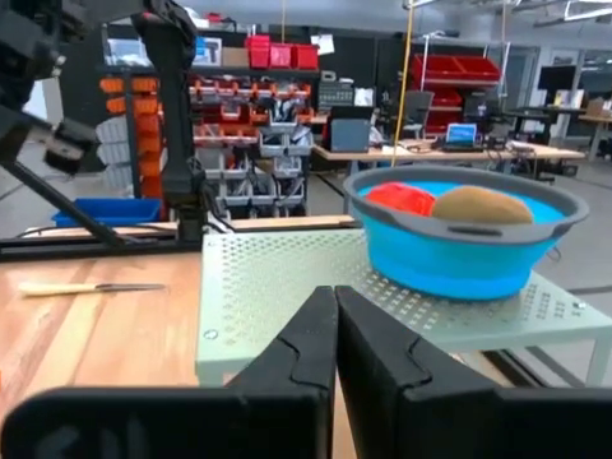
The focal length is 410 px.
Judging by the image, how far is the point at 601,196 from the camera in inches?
197.49

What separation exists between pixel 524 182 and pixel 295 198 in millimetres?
2438

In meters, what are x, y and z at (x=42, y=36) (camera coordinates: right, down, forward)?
(-0.218, -0.160, 0.332)

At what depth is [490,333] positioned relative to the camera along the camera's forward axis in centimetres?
30.5

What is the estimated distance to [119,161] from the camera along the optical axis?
3.013 meters

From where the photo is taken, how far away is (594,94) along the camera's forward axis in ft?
17.575

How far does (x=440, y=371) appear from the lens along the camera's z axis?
6.2 centimetres

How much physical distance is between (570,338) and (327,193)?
4.269 metres

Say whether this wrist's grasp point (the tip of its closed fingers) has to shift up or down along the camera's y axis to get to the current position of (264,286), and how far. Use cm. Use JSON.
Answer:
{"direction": "down", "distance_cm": 3.0}

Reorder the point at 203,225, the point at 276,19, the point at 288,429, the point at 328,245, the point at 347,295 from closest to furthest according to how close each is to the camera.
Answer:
the point at 288,429
the point at 347,295
the point at 328,245
the point at 203,225
the point at 276,19

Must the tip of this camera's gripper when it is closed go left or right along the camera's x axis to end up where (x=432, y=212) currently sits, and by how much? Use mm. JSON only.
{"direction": "right", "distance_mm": 87}

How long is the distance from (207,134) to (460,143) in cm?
183.6

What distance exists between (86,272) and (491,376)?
65.5 cm

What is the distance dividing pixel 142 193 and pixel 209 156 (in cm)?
69.5

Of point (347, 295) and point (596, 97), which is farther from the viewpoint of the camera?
point (596, 97)

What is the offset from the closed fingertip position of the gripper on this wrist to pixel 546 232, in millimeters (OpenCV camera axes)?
(155, -18, 172)

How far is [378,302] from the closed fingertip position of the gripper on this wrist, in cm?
24.1

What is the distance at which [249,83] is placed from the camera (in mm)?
2569

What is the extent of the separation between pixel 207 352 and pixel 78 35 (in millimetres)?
394

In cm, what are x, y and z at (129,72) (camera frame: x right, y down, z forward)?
(-120.4, -107.2, 276.4)

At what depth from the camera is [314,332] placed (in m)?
0.077

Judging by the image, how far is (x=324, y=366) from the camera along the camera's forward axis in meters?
0.064

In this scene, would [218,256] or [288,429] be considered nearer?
[288,429]

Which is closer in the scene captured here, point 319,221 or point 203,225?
point 203,225

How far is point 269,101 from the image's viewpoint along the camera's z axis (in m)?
2.590

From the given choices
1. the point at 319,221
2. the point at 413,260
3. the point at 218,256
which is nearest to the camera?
the point at 413,260

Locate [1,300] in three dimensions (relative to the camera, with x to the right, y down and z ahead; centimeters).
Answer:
(-46.9, 10.9, 61.2)
